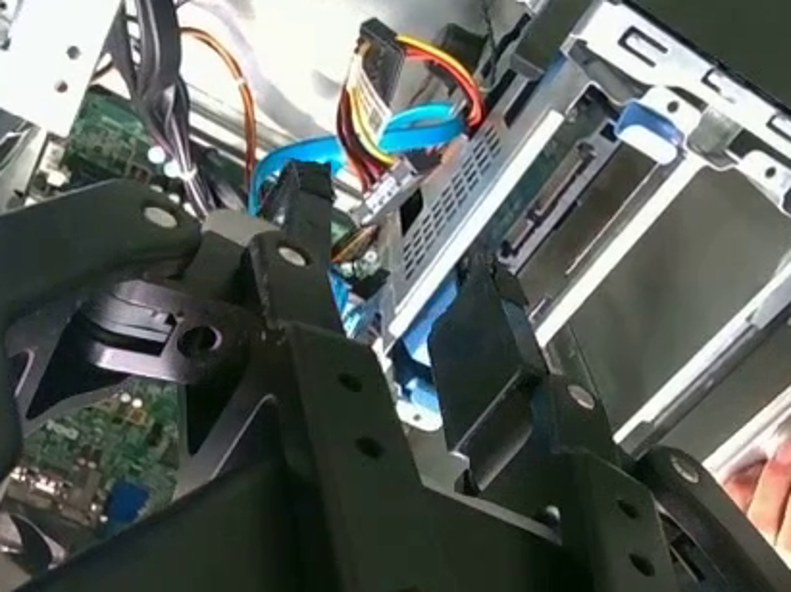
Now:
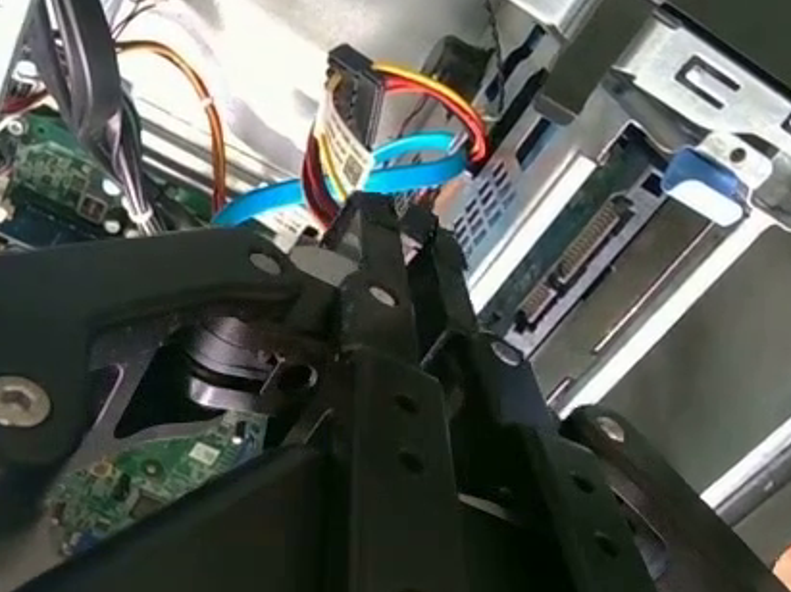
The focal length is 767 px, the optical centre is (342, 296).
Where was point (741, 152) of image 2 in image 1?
[675, 104]
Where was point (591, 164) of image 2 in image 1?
[560, 117]
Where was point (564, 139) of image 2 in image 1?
[541, 100]
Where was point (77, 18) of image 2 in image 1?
[152, 1]
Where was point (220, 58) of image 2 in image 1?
[251, 43]
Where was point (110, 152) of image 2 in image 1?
[163, 118]
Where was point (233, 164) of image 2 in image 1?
[262, 138]
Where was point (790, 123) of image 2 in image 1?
[708, 79]
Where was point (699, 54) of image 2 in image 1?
[635, 25]
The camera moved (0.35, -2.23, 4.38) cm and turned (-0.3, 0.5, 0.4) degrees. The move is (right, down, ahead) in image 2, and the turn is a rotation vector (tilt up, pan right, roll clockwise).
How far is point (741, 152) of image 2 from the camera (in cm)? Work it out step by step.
Same point in image 1: (675, 104)
Lens distortion: small
With the camera's turn undone = (675, 104) rotated by (0.3, -0.5, -0.4) degrees = (666, 98)
Shift in x = 666 - 741 = -75 px
Pixels from centre = 666 - 342 = 324 px
Depth = (focal length * move right - pixels from centre * move ahead) / shift = (767 * 0.35 - 324 * 4.38) / (-75) = (268.45 - 1419.12) / (-75) = -1150.67 / (-75) = 15.3 cm
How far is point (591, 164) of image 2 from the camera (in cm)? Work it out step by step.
Same point in image 1: (560, 117)
Lens distortion: small
With the camera's turn undone = (560, 117) rotated by (0.3, -0.5, -0.4) degrees = (552, 112)
Shift in y = 112 - 164 = -52 px
Pixels from centre = 112 - 296 = -184 px
Depth = (focal length * move down - pixels from centre * move ahead) / shift = (767 * (-2.23) - (-184) * 4.38) / (-52) = (-1710.41 - (-805.92)) / (-52) = -904.49 / (-52) = 17.4 cm
